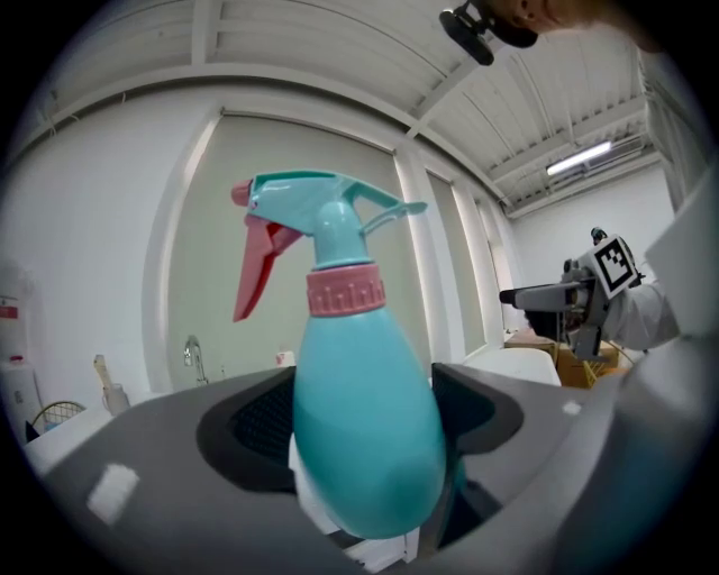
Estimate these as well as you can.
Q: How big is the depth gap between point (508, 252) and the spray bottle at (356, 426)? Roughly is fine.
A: Approx. 2.0 m.
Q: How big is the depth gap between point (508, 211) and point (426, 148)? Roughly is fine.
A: Approx. 1.1 m.
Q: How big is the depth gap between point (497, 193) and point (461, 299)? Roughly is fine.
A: Approx. 0.8 m.
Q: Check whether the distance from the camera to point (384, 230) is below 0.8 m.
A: No.
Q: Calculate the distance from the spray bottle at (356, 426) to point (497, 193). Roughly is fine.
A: Approx. 3.6 m.
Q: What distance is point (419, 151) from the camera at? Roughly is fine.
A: Approx. 1.4 m.
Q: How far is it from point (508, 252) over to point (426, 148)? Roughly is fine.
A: Approx. 1.9 m.
